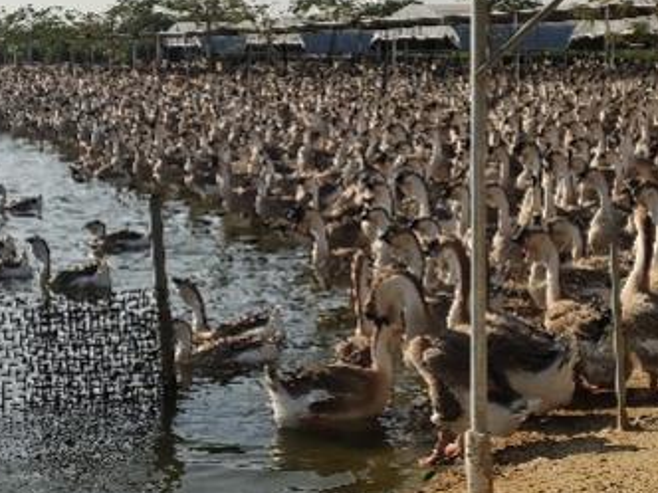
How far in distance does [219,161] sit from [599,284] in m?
19.1

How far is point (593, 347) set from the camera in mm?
12718

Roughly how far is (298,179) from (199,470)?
59.8ft

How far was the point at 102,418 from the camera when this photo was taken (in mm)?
14103

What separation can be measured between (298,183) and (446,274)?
13.0m

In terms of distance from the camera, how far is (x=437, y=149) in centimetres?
2985

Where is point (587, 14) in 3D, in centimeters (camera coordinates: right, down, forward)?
(1040, -932, 5777)

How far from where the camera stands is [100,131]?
44101 millimetres

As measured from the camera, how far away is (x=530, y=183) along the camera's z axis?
24.9 meters

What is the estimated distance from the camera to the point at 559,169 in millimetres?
23500

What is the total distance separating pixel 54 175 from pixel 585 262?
91.2ft

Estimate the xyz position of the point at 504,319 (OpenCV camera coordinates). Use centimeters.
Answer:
(150, 62, 1233)

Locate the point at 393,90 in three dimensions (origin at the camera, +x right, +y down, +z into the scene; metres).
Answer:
(2.36, -5.73, 52.72)

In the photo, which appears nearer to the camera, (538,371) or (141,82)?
(538,371)

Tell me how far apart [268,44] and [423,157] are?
1812 inches

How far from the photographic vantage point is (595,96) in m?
43.9

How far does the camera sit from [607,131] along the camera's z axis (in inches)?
1289

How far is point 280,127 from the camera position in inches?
1659

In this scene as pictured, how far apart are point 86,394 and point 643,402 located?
5524 millimetres

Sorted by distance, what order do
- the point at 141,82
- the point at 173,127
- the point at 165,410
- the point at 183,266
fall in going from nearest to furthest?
1. the point at 165,410
2. the point at 183,266
3. the point at 173,127
4. the point at 141,82

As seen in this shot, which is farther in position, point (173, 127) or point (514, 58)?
point (514, 58)

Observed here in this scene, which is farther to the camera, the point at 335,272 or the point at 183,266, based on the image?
the point at 183,266

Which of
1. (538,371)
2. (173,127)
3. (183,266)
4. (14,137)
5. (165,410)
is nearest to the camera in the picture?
(538,371)
